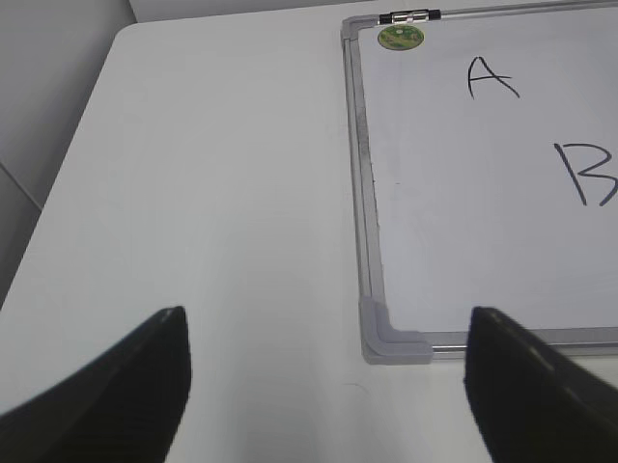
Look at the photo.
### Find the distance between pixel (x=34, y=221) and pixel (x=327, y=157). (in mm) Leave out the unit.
344

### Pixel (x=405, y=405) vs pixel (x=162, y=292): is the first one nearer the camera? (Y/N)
Y

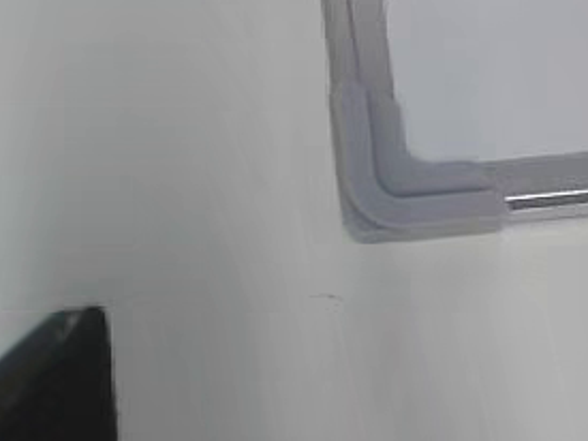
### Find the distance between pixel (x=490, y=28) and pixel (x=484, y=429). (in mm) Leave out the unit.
125

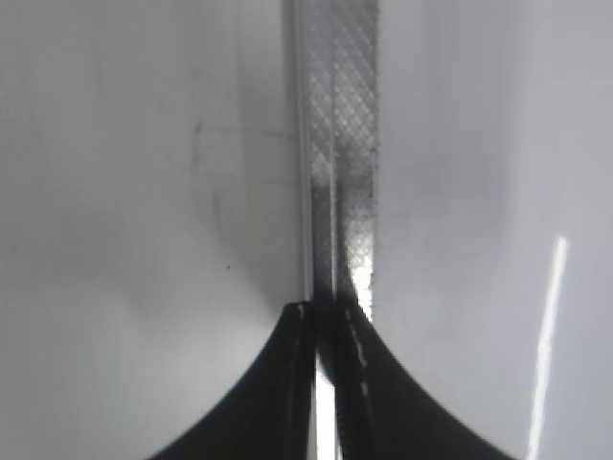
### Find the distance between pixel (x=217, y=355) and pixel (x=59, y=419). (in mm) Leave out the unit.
44

